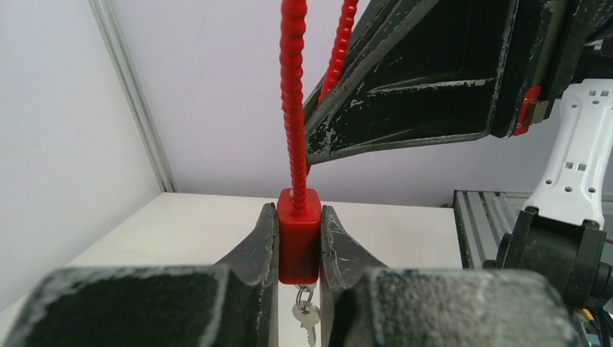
Query: From the camera, how far is the surface at column 130, row 101? Roughly is fine.
Result: Roughly 74 cm from the viewpoint.
Query: From the camera, how far is the surface at column 30, row 99? Roughly is fine.
Result: Roughly 55 cm from the viewpoint.
Query: From the camera, how far is the surface at column 404, row 228? Roughly is fine.
Result: Roughly 57 cm from the viewpoint.
Query: From the camera, how far is the surface at column 517, row 109? Roughly is fine.
Result: Roughly 12 cm from the viewpoint.
Query: From the camera, how far is the surface at column 408, row 105? Roughly is fine.
Result: Roughly 12 cm from the viewpoint.
Query: From the camera, how far is the surface at column 456, row 176? Roughly is fine.
Result: Roughly 64 cm from the viewpoint.
Query: How far does the camera sit from the surface at column 560, row 79? Roughly is fine.
Result: That's 11 cm.
